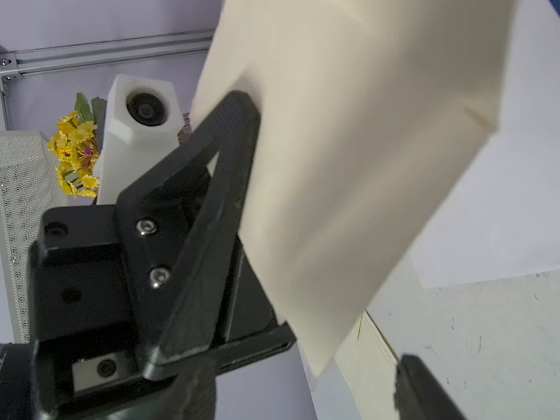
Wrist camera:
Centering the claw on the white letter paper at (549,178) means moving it eleven centimetres right and zero centimetres up.
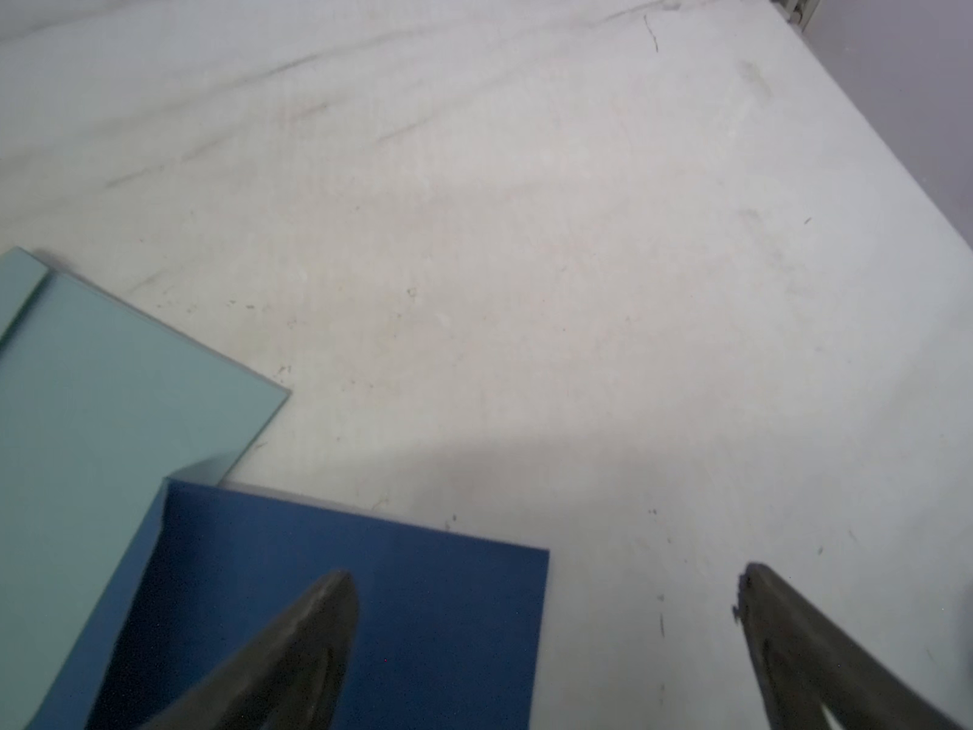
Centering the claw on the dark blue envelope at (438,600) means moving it three centimetres left and two centimetres down.
